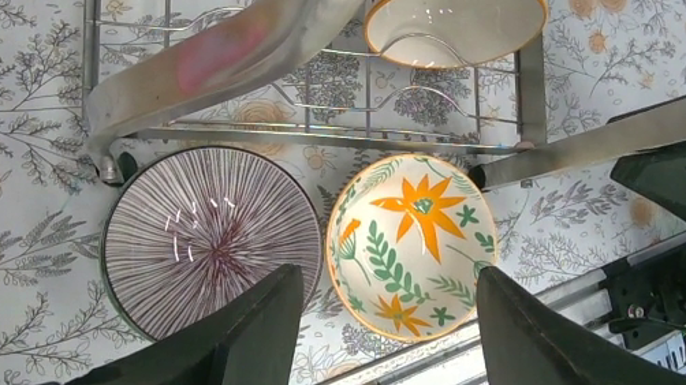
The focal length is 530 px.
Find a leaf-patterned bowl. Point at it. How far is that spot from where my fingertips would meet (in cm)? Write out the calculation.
Where the fingertips would meet: at (387, 278), depth ≈ 14.9 cm
Leaf-patterned bowl: at (412, 242), depth ≈ 39.5 cm
Ahead = object depth − fingertip depth = 39.5 − 14.9 = 24.6 cm
Right of the fingertips ≈ 1.2 cm
Down from the fingertips ≈ 0.4 cm
Distance = √(ahead² + right² + down²) = √(24.6² + 1.2² + 0.4²) = 24.6 cm
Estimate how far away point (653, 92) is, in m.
0.52
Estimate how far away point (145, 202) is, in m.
0.29
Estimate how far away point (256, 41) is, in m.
0.13
